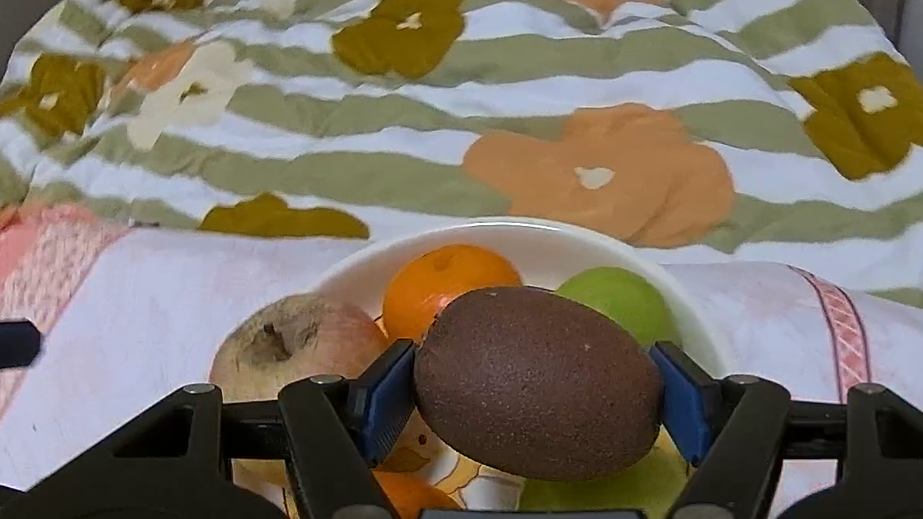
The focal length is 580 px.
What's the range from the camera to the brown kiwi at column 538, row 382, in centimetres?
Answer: It's 11.3 centimetres away.
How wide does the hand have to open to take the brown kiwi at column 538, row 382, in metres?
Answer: Somewhere near 0.055 metres.
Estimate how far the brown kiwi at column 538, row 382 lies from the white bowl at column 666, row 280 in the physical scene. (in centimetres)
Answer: Somewhere around 11.7 centimetres.
